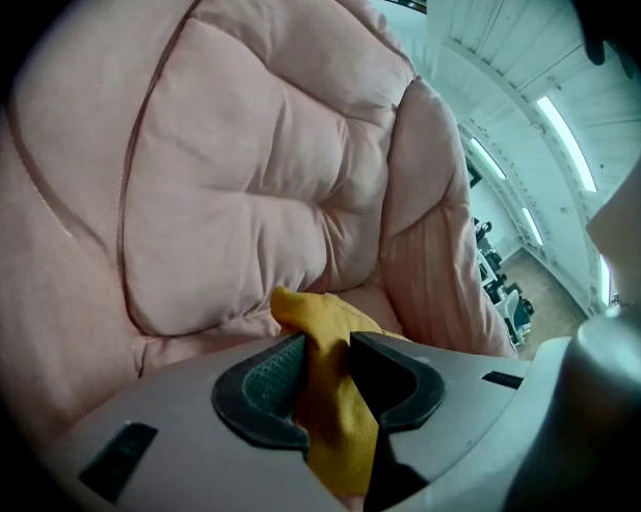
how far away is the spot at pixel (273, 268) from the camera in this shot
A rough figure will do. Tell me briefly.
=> 0.17 m from the camera.
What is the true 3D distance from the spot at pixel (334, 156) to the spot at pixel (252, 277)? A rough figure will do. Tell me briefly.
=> Roughly 0.18 m.
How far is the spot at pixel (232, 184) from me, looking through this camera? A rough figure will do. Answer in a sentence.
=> I'd say 0.13 m.
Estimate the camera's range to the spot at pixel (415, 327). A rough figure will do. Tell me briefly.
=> Approximately 0.25 m.
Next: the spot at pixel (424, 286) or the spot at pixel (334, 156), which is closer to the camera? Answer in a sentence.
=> The spot at pixel (334, 156) is closer to the camera.
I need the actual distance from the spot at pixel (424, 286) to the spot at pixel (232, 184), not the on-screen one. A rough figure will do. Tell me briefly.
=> Around 0.31 m, point to point.
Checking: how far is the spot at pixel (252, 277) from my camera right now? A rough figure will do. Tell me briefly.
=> Approximately 0.16 m.
